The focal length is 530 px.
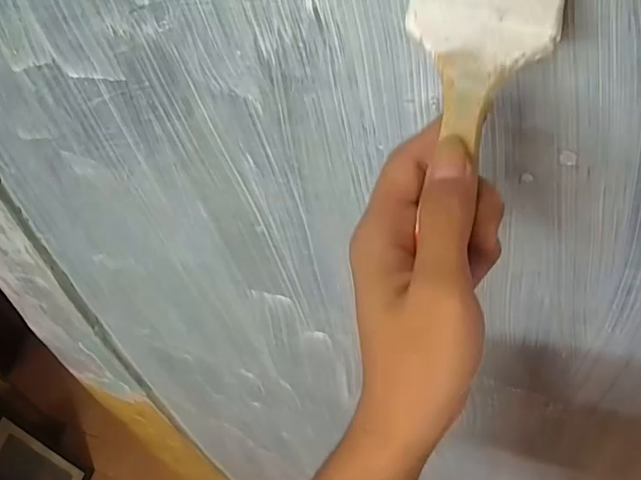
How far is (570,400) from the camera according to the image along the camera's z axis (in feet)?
1.589

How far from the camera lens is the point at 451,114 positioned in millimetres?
225

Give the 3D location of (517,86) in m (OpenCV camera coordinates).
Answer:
(0.112, -0.093, 0.288)

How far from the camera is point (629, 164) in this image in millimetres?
290

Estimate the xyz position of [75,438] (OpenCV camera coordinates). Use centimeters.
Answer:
(-96.9, 72.9, 180.6)

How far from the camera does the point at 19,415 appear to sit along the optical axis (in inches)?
64.84

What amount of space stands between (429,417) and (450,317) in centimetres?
4.6

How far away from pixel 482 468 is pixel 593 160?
53.3cm

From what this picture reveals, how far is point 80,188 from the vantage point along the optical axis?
514 mm

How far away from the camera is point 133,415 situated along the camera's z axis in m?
0.969

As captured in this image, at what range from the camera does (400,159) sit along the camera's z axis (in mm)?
236

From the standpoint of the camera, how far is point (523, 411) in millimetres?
536

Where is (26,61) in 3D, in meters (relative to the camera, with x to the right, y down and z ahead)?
(-0.258, -0.169, 0.402)

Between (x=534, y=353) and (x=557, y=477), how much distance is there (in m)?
0.305

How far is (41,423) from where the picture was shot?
5.647 ft
